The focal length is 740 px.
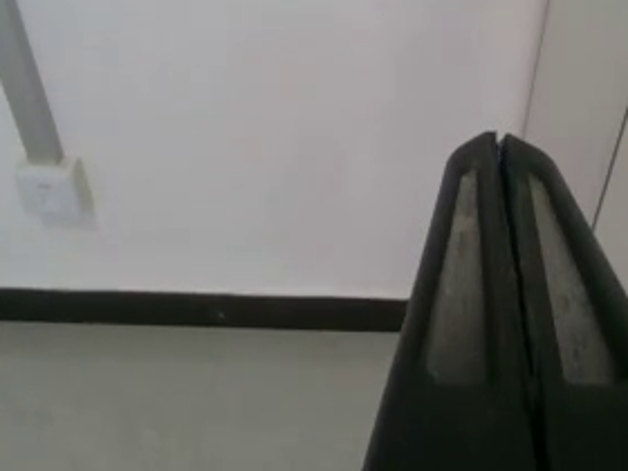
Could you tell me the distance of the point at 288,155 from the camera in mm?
833

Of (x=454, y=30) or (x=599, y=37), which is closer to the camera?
(x=599, y=37)

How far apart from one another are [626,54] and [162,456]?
2.343 feet

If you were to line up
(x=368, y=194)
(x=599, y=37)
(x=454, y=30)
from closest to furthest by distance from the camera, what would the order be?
(x=599, y=37)
(x=454, y=30)
(x=368, y=194)

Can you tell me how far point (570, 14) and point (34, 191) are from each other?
1.992 feet

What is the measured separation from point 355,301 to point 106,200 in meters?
0.330

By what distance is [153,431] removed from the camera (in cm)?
93.8

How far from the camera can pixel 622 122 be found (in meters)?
0.462

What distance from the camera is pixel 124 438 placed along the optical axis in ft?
3.065

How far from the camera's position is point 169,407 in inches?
37.72

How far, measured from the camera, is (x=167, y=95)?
0.795 metres

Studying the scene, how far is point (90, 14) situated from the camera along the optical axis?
2.428 feet

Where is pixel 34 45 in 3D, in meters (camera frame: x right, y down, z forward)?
(-0.272, -0.190, 0.769)

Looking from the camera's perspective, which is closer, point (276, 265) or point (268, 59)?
point (268, 59)

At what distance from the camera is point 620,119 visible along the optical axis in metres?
0.464

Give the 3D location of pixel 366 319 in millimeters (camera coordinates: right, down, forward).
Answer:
(75, 113, 1002)

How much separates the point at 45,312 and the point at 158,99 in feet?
1.247

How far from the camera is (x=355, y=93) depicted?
77.0 centimetres

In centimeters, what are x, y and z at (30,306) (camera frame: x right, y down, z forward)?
(-35.8, 8.8, 102.0)

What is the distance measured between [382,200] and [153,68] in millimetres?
292

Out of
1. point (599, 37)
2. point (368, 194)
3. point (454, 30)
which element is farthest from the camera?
point (368, 194)

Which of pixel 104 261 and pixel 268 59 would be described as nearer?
pixel 268 59

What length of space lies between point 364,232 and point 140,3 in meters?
0.363
